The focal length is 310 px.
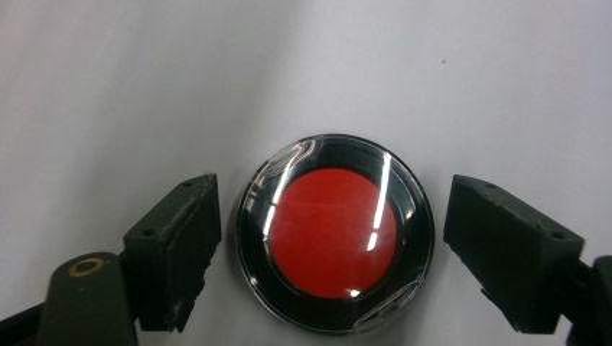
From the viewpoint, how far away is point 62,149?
11.2cm

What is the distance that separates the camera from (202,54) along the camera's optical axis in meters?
0.120

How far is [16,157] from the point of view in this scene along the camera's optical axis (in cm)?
11.1

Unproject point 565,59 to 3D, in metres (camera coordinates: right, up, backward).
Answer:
(0.101, 0.044, -0.121)

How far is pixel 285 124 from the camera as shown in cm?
11.6

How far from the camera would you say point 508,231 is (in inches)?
2.68

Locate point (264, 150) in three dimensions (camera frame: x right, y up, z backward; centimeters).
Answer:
(-1.5, 0.8, -11.4)

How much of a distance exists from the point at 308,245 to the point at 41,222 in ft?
0.303

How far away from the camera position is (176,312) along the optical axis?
6.4cm

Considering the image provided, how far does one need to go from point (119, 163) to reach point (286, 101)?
64mm

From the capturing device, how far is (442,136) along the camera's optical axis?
11.6cm

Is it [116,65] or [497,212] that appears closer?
[497,212]

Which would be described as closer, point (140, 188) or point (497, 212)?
point (497, 212)

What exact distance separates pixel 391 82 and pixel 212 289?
98mm

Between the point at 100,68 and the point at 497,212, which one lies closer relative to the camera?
the point at 497,212

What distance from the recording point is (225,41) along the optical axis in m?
0.121

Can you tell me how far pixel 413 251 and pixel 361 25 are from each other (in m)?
0.088

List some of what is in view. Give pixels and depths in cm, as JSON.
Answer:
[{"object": "small round case", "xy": [335, 253], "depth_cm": 10.0}]
